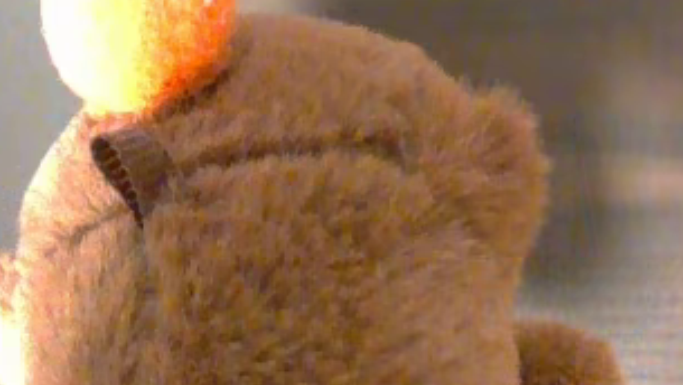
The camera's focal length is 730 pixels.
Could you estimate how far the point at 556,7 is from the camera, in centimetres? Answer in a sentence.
The photo places the point at 556,7 at a depth of 18.7 cm.
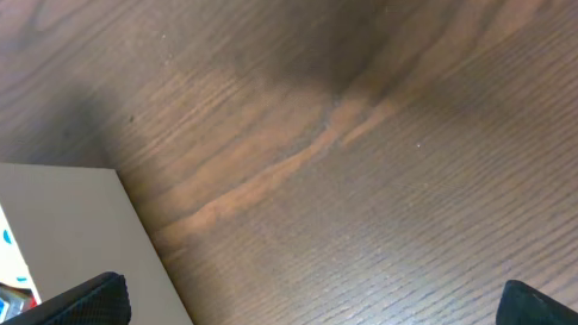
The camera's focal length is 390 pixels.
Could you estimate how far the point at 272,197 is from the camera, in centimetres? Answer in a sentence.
The photo places the point at 272,197 at a depth of 27.1 cm.
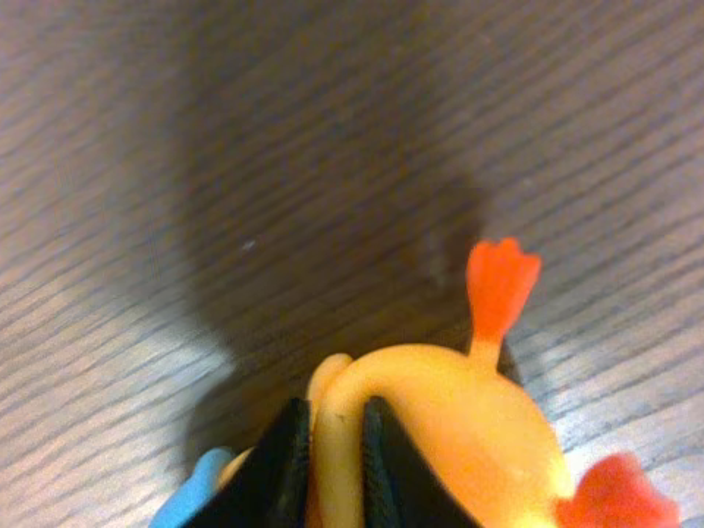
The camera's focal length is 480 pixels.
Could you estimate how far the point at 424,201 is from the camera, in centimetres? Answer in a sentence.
The photo places the point at 424,201 at a depth of 10.3 cm.
